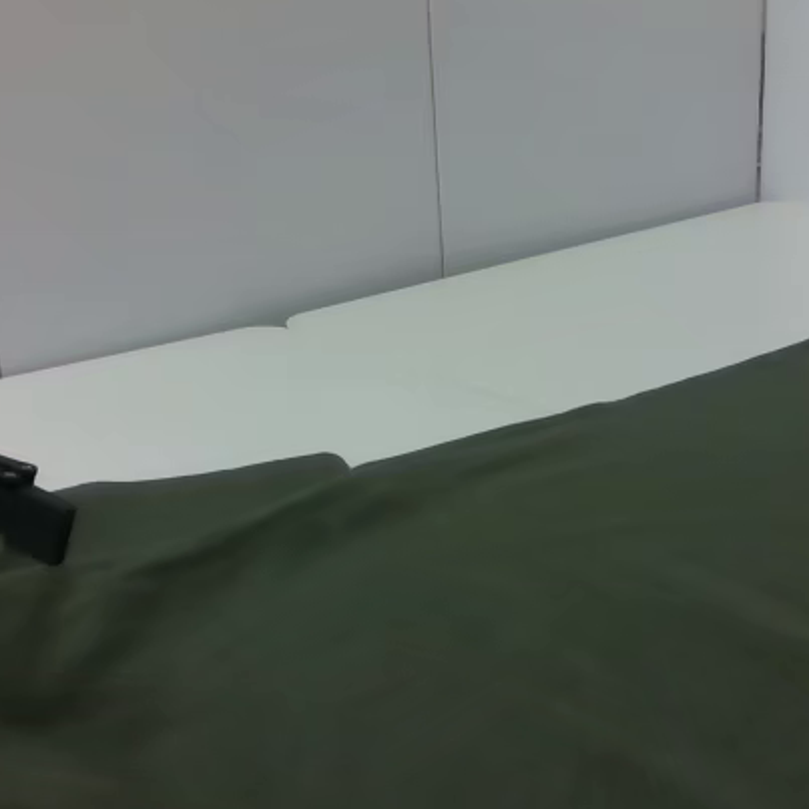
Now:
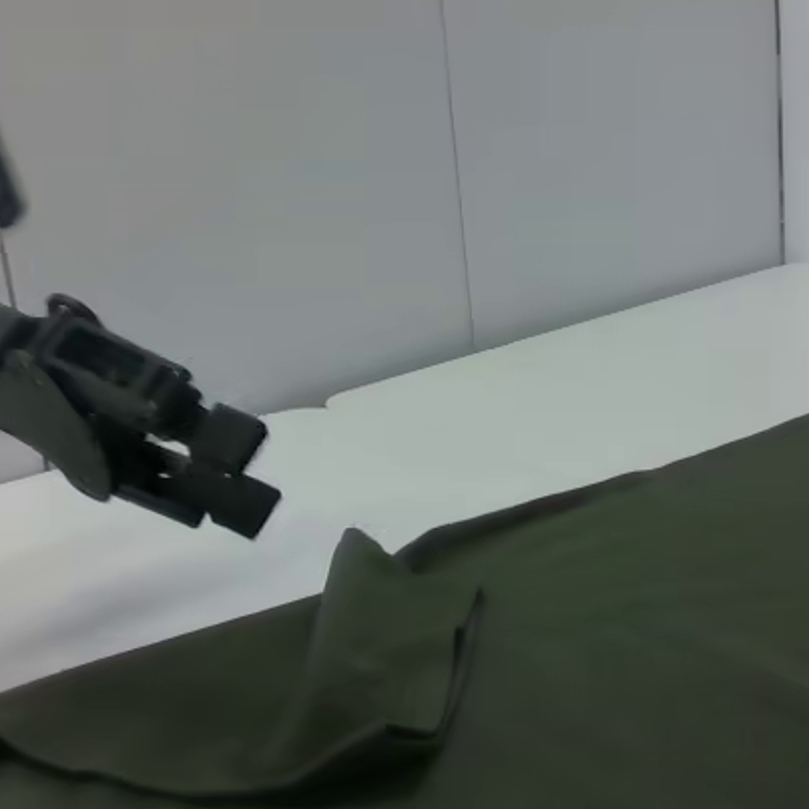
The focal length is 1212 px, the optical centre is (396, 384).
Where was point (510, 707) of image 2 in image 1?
[458, 634]
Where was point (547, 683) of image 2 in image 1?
[496, 611]
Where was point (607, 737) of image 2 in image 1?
[555, 667]
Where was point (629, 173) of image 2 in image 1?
[606, 101]
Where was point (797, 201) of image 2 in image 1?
[775, 138]
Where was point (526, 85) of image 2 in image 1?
[506, 3]
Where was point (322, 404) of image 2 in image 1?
[282, 323]
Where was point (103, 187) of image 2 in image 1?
[59, 87]
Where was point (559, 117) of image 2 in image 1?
[537, 38]
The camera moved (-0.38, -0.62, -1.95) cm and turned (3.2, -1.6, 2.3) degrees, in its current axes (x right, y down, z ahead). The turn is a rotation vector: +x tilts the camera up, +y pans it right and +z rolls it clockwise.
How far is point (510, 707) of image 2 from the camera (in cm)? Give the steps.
Match in image 1: (458, 634)
Lens distortion: small
Without the rotation = (458, 634) rotated by (-3.2, 1.6, -2.3) degrees = (505, 703)
Disparity in x = 505 - 510 = -5 px, too small to triangulate
Depth ≈ 45.5 cm
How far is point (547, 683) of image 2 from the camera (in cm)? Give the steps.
Match in image 1: (496, 611)
Lens distortion: small
Without the rotation = (496, 611) rotated by (-3.2, 1.6, -2.3) degrees = (542, 678)
Disparity in x = 542 - 547 = -5 px, too small to triangulate
Depth ≈ 47.1 cm
